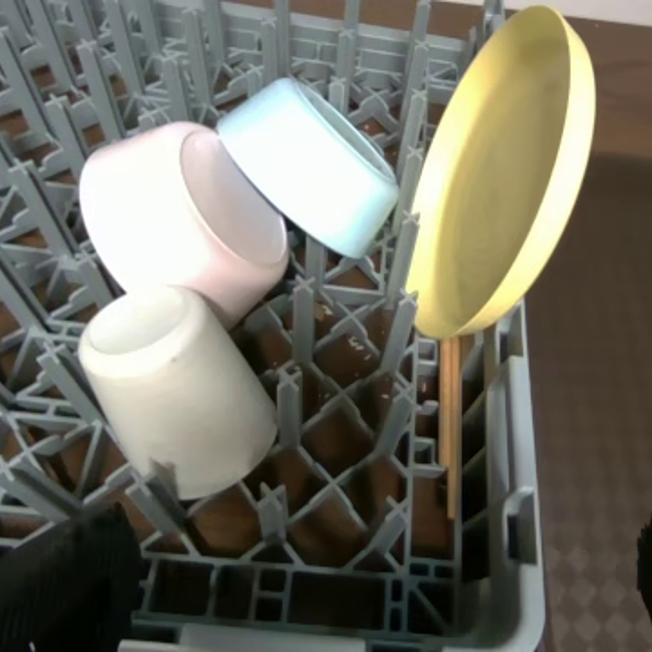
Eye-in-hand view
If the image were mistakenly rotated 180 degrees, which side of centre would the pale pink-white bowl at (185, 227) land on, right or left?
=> right
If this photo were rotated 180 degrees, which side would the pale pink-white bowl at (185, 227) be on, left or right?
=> right
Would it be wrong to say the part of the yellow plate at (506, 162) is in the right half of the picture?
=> no
